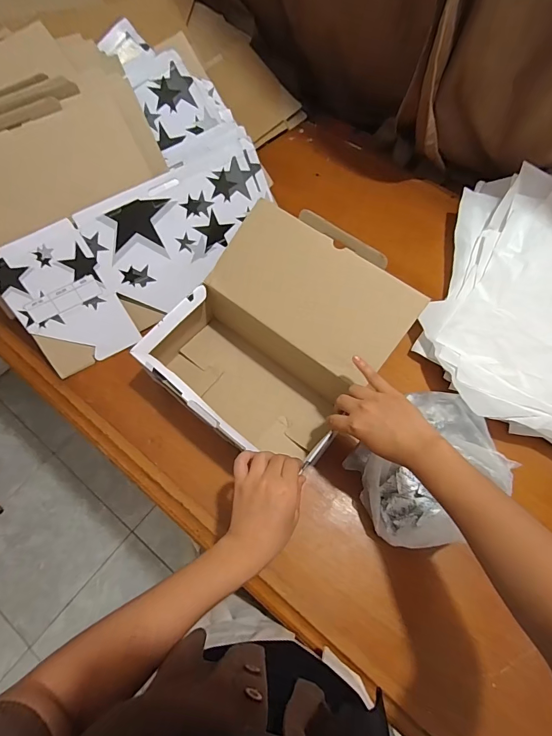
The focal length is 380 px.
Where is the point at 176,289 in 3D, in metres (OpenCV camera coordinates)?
(-0.163, -0.128, 0.628)

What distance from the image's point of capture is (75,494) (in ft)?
3.960

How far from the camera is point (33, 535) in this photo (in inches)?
45.69

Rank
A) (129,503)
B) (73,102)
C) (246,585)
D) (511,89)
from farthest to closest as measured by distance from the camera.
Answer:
1. (129,503)
2. (511,89)
3. (73,102)
4. (246,585)

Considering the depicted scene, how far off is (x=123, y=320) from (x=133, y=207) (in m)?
0.170

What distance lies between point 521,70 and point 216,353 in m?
0.609

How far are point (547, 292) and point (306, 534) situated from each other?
54.1 cm

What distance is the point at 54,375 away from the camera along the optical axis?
1.963ft

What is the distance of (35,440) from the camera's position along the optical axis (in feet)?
4.210

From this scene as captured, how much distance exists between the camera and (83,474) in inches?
48.34

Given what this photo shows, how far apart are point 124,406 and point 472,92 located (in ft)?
2.460

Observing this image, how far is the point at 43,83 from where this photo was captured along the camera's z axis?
51.3 cm

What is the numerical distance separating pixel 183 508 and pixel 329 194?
2.097ft

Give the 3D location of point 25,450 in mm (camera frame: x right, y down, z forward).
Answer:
(-851, 283, 1272)

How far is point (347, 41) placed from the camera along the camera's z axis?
733 millimetres

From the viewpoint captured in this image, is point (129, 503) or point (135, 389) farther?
point (129, 503)

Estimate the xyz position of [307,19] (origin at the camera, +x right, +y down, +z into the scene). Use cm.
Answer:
(6.0, -66.8, 75.3)

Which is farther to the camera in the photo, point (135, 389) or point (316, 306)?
point (135, 389)

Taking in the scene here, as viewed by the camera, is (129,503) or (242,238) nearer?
(242,238)

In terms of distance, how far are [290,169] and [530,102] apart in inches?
15.72

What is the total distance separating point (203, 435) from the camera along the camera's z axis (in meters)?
0.564

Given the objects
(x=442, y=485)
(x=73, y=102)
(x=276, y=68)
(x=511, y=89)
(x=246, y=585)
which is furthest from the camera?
(x=276, y=68)

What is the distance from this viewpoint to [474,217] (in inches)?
26.26
